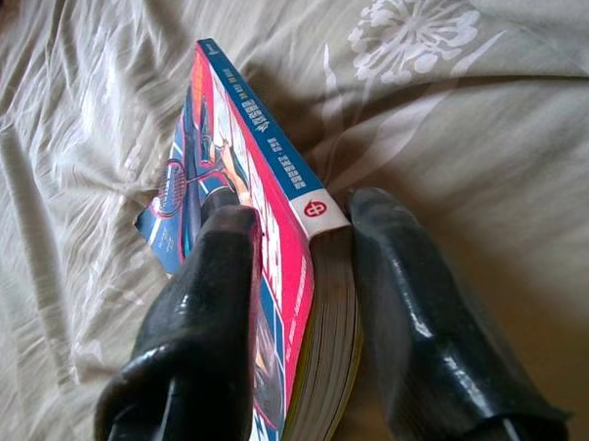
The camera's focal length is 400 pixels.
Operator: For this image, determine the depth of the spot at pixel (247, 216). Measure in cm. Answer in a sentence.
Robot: The range from the camera to the spot at pixel (247, 216) is 8.7 cm.
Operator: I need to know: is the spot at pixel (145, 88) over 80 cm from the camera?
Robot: no
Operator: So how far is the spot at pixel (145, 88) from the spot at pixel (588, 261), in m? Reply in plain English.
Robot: Straight-line distance, the spot at pixel (145, 88) to the spot at pixel (588, 261): 0.358 m.
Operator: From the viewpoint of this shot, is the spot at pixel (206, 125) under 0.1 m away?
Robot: no
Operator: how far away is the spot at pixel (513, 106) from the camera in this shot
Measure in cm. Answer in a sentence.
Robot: The estimated depth of the spot at pixel (513, 106) from the camera is 14.0 cm.
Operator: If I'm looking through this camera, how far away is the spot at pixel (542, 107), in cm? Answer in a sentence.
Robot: Looking through the camera, the spot at pixel (542, 107) is about 13.3 cm away.
